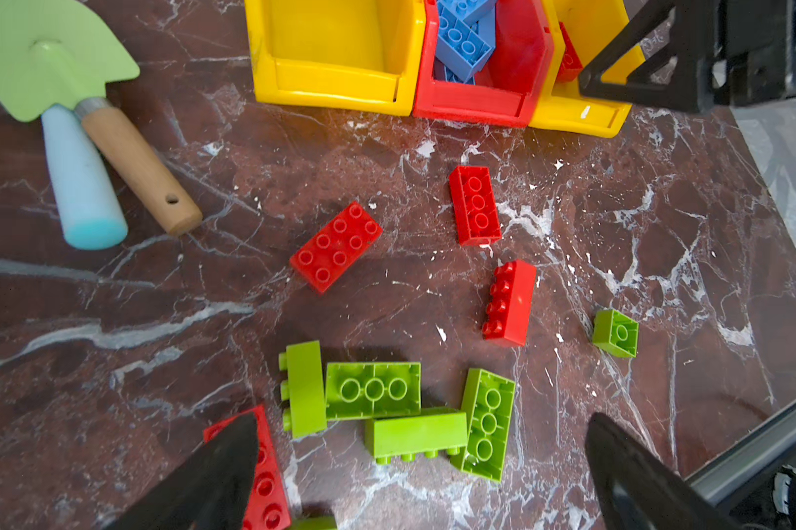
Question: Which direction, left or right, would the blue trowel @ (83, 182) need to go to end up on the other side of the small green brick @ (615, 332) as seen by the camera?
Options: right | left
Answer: right

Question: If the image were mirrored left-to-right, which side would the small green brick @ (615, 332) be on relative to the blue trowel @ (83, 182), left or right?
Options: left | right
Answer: left

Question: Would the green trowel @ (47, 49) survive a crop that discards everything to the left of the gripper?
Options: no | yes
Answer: no

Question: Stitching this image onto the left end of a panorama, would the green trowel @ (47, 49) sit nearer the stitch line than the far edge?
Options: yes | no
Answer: no

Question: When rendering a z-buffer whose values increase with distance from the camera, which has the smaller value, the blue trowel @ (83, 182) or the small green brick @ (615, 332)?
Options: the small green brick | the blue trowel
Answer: the blue trowel

